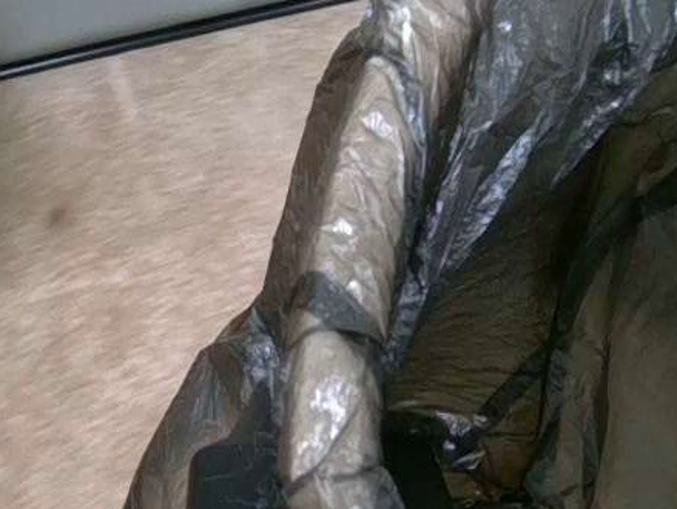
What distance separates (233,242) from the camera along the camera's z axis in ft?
2.275

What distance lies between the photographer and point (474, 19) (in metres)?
0.142

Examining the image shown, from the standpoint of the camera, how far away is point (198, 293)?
65.1 cm

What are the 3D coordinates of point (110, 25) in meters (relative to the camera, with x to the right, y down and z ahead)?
(-0.264, -0.197, 0.869)

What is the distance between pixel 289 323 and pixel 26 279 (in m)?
0.589

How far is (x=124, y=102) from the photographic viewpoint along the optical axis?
2.668 feet

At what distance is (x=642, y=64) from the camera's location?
0.528ft

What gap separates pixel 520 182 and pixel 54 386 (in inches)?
19.72

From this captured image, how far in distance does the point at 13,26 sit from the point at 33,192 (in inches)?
7.45

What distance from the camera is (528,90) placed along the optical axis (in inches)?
5.95

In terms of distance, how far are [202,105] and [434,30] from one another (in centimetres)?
70.5

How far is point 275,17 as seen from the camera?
3.068ft

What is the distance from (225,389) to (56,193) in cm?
63.1

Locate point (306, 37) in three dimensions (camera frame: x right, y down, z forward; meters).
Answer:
(-0.041, -0.188, 0.912)

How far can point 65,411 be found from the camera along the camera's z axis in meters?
0.563

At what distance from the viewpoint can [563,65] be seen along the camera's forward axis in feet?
0.502

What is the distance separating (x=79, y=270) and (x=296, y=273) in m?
0.577

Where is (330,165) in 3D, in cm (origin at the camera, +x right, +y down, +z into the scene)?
(-0.2, -1.1, 12.8)
